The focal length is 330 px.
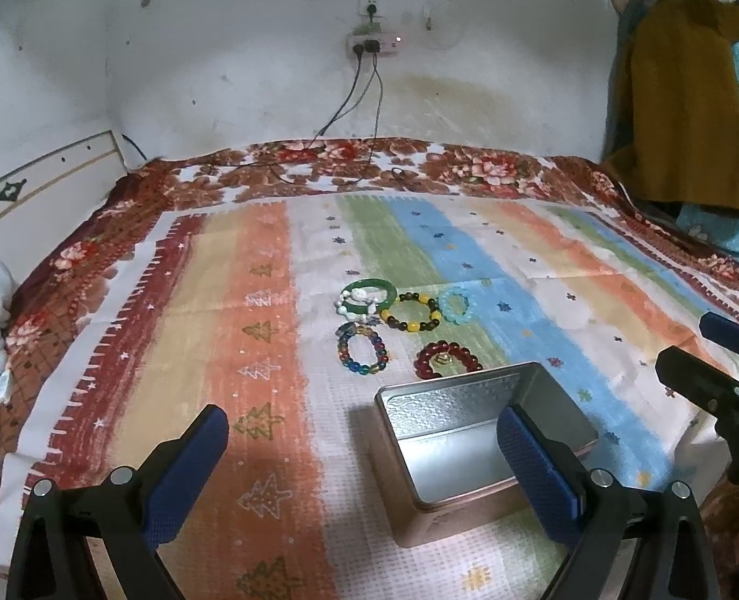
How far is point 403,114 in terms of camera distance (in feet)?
3.520

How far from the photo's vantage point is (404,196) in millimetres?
805

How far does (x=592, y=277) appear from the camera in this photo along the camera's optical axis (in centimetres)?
53.4

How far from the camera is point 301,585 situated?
0.147m

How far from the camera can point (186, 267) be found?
481 mm

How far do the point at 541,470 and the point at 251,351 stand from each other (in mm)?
313

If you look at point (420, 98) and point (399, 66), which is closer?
point (399, 66)

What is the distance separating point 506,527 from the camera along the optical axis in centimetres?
18.6

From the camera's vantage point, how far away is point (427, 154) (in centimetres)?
104.5

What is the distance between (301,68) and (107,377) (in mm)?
1103

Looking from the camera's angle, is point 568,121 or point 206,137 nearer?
point 206,137

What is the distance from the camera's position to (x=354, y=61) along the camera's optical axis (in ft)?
3.072

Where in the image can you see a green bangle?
(371,288)

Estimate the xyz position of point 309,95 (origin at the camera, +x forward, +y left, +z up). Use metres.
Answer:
(0.985, 0.203, 0.720)

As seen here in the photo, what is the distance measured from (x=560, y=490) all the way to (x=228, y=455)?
242mm

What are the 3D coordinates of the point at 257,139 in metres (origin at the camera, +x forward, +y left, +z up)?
(1.041, 0.399, 0.583)

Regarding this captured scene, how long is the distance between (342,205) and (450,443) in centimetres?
58.9

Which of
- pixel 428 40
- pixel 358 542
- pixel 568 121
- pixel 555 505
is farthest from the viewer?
pixel 568 121

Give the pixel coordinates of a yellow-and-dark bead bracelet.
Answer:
(410,314)

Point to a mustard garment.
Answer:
(680, 113)

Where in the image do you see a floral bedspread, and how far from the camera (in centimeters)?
(358, 161), 100.6 centimeters
